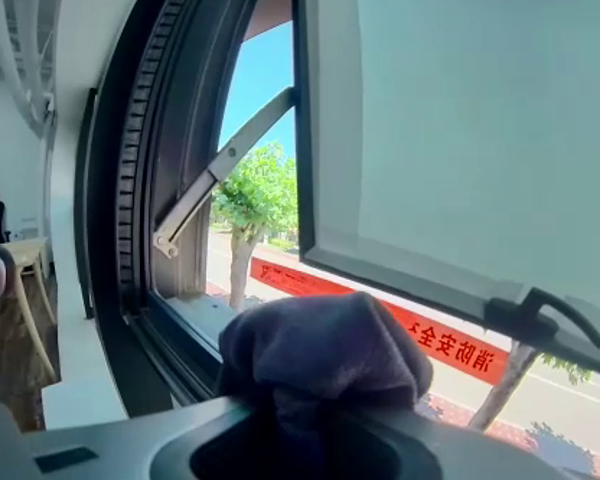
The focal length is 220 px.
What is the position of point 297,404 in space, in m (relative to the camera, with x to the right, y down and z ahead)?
(-0.001, 0.068, 0.074)

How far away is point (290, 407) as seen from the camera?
0.243 feet

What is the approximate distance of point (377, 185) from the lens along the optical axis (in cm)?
33.8

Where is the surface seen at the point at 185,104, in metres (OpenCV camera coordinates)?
(-0.128, -0.159, 0.222)

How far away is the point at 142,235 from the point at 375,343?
8.93 inches

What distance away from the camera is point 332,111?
34.1cm

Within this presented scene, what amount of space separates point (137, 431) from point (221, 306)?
0.254 meters

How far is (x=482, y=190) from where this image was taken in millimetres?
246

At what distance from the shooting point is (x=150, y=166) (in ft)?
0.610

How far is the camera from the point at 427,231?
30.8 cm

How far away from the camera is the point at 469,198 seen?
0.259 meters

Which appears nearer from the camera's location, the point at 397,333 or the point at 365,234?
the point at 397,333

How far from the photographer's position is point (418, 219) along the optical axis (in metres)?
0.312

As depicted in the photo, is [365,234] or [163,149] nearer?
[163,149]

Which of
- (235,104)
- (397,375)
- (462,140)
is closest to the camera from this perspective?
(397,375)

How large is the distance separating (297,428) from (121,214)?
22.7cm

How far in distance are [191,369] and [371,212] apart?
0.332 meters

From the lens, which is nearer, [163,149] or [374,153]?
[163,149]

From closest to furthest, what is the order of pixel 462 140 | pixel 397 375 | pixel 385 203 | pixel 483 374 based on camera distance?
pixel 397 375
pixel 462 140
pixel 385 203
pixel 483 374

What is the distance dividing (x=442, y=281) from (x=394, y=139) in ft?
0.761

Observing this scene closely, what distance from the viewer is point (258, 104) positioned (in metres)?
0.315

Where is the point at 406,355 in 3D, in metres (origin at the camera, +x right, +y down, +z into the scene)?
(0.045, 0.047, 0.077)

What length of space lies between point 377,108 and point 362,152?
0.068 metres
